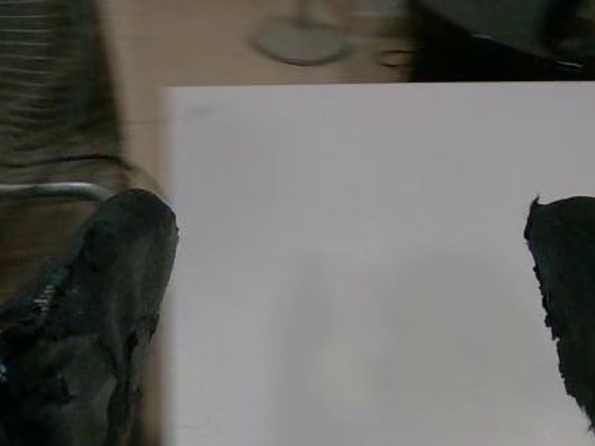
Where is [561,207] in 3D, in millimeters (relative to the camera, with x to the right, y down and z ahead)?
(43, -3, 88)

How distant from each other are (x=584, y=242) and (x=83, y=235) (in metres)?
0.07

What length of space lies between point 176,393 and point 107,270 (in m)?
0.19

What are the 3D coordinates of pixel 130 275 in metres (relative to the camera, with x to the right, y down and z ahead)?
(-0.024, 0.007, 0.082)

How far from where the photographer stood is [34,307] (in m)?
0.07

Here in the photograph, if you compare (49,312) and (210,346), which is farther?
(210,346)

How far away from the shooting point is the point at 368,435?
24.2 cm

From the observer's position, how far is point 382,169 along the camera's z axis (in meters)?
0.37

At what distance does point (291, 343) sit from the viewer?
27.2 centimetres

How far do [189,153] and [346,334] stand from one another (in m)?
0.16

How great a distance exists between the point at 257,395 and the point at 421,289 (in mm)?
105

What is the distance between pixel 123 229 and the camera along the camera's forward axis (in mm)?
85

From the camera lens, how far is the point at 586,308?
0.08 metres

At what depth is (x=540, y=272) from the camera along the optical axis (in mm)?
97

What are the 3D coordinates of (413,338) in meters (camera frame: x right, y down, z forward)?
(0.058, 0.057, 0.277)

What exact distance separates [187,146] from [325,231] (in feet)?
0.37

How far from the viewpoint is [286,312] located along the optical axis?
284 mm

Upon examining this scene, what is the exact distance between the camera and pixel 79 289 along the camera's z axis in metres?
0.07

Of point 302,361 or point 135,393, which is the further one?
point 302,361

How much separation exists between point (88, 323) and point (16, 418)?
1.3 centimetres
